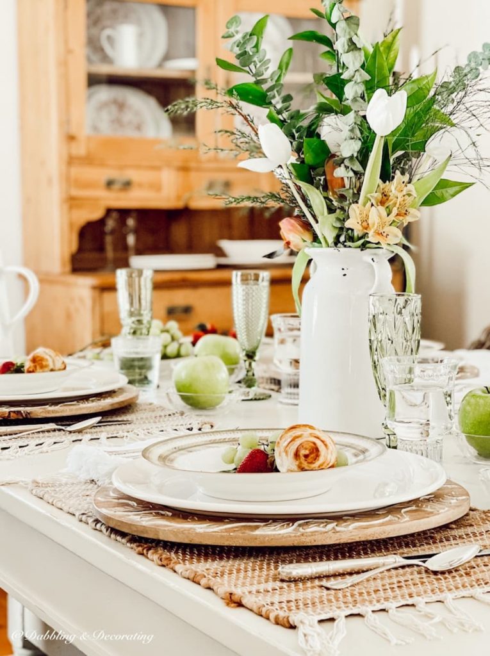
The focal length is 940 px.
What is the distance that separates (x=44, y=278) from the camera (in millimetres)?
3246

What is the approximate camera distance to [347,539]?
71cm

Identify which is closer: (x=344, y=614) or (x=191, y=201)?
(x=344, y=614)

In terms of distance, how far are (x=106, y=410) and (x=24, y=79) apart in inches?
87.0

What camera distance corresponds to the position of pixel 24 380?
1.31m

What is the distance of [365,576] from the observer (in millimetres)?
656

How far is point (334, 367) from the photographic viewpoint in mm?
1161

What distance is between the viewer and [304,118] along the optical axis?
46.5 inches

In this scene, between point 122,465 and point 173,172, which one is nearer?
point 122,465

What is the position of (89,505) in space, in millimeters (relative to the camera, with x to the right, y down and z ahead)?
(-140, 161, 852)

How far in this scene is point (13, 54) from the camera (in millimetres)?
3250

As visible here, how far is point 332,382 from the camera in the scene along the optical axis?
3.80ft

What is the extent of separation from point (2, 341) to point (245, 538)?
48.9 inches

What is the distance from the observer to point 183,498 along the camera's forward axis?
80cm

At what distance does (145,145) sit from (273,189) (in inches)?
20.9

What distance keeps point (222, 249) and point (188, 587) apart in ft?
10.1

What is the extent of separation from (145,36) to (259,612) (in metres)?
2.94

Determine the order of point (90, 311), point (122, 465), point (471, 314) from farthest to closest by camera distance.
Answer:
point (471, 314), point (90, 311), point (122, 465)

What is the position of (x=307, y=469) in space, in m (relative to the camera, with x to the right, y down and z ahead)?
(0.05, 0.11, 0.77)

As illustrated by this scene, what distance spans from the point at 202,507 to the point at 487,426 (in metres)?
0.43

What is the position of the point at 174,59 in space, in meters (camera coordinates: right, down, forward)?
(-0.25, -0.95, 3.32)

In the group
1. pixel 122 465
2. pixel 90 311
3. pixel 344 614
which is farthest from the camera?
pixel 90 311

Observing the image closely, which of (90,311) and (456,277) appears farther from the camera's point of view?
(456,277)
